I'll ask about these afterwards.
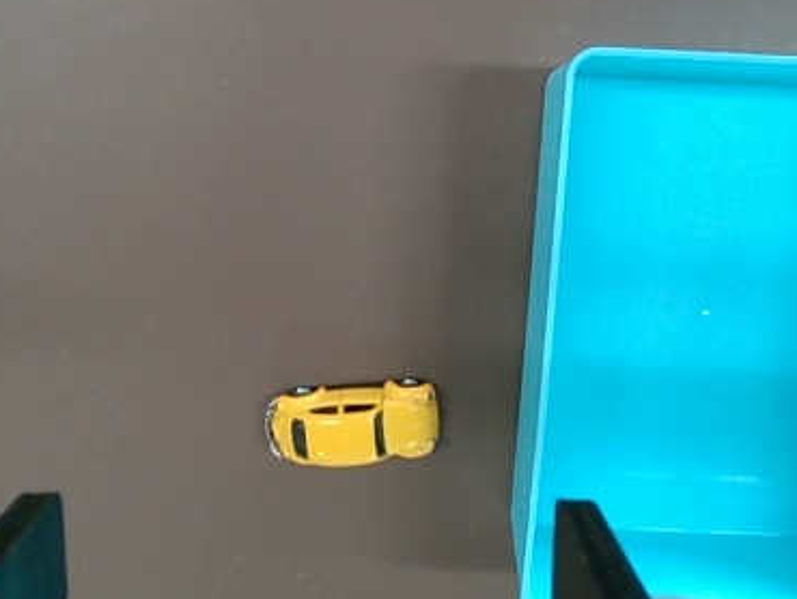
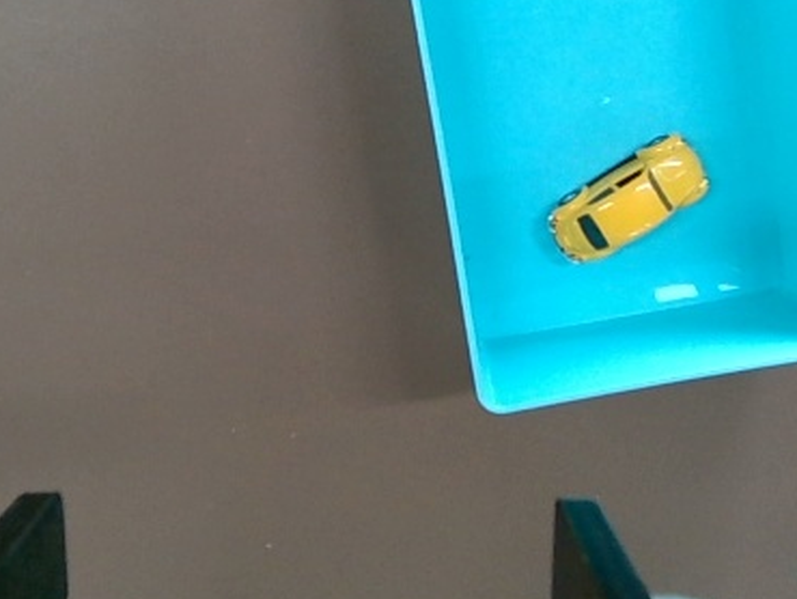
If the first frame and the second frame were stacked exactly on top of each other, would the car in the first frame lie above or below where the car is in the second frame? Below.
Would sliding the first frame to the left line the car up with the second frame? No.
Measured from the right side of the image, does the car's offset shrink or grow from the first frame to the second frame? Shrink.
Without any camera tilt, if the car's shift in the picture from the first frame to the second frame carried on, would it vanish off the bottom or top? Top.
